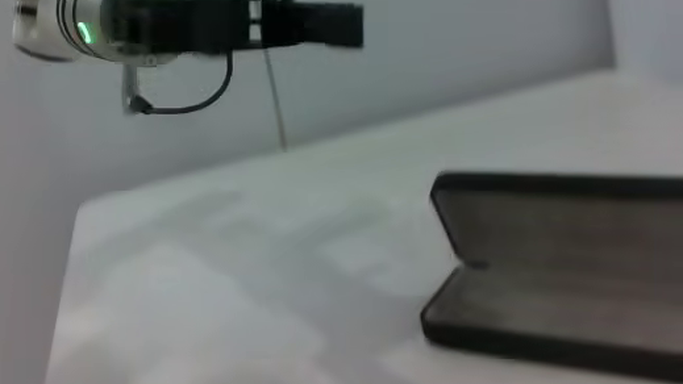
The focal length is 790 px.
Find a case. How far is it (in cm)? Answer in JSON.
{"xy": [567, 276], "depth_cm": 44.7}
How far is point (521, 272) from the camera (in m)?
0.464
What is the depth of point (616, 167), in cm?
60.6
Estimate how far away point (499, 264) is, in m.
0.468
